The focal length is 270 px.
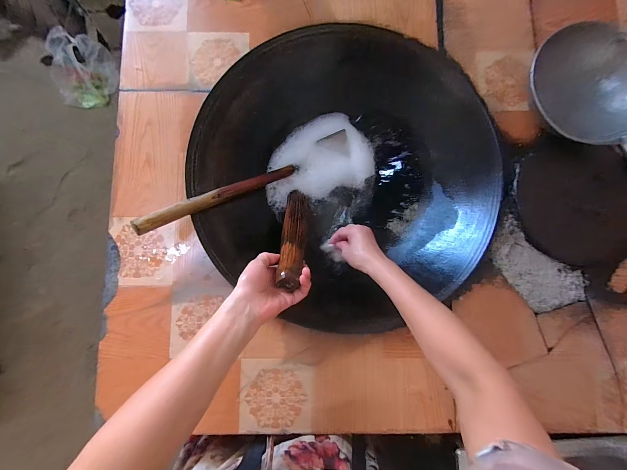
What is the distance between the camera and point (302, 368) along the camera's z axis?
46.9cm

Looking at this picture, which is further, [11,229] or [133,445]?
[11,229]

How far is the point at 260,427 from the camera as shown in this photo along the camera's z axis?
0.454 metres

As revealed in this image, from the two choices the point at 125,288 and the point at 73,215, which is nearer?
the point at 125,288

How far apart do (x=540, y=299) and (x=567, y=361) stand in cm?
13.7

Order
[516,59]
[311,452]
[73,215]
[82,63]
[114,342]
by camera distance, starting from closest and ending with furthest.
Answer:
[311,452], [114,342], [516,59], [82,63], [73,215]

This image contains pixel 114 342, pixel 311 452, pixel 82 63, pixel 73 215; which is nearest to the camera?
pixel 311 452

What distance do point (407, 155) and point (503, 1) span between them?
320 millimetres

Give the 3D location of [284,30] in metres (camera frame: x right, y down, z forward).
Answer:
(-0.056, -0.394, 0.530)

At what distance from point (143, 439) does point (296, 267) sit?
26.6cm

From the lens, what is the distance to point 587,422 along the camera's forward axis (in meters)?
0.476

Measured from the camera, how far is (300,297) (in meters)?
0.436

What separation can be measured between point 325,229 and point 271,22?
16.43 inches

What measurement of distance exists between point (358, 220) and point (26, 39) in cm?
161.1

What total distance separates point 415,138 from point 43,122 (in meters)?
1.800

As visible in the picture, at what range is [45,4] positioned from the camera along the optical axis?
1.041m

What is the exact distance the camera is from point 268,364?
465mm

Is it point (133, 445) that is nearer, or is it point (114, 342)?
point (133, 445)

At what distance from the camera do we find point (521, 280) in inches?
18.98

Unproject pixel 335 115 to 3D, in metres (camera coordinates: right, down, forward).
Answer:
(0.048, -0.265, 0.610)

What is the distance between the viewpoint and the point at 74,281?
119.1 cm

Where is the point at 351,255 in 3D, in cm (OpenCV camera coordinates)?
(6.8, 3.7, 49.1)

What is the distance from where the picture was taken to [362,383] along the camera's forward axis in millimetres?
467
